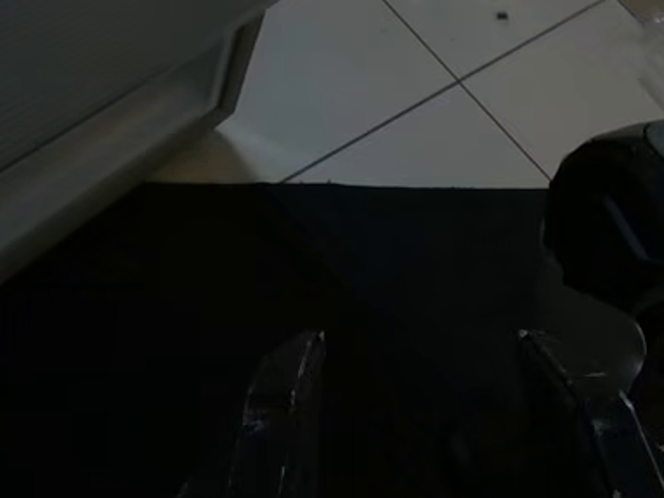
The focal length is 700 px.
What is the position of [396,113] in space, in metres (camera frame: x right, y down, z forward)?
(0.072, -0.148, 0.763)

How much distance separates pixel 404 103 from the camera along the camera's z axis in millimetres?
775

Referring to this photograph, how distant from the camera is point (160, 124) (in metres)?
0.57

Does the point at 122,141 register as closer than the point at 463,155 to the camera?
Yes

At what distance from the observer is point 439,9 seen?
0.86 m

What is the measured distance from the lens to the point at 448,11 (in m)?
0.86

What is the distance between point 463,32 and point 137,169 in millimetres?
470

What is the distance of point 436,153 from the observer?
75.6 centimetres

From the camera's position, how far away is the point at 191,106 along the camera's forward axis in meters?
0.59

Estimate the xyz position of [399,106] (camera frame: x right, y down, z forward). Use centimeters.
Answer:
(7.6, -15.7, 76.9)

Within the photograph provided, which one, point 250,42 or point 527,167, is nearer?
point 250,42

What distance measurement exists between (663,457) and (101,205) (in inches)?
21.11

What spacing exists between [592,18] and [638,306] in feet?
2.39

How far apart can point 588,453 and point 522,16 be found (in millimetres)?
915

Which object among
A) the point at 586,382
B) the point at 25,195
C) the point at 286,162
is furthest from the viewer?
the point at 286,162

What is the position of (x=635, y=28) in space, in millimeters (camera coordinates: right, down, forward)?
(431, -313, 969)

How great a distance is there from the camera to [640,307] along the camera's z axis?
0.35 metres

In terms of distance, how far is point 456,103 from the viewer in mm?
801

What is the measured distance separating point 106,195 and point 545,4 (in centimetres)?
65.8

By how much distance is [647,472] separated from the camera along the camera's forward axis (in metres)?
0.07

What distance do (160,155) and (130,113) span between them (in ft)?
0.18

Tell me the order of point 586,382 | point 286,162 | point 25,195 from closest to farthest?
point 586,382, point 25,195, point 286,162
